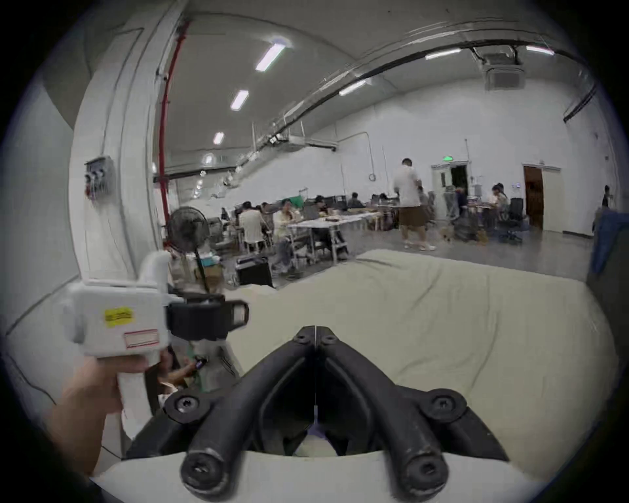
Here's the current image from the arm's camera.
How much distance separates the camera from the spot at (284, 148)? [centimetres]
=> ~639.2 cm
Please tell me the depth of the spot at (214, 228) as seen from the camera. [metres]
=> ~4.428 m
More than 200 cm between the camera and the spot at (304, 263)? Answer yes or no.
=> yes
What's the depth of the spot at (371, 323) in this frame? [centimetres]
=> ~70.3 cm
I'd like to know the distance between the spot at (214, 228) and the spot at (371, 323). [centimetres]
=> ~479.0 cm
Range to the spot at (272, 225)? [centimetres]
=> ~319.7 cm
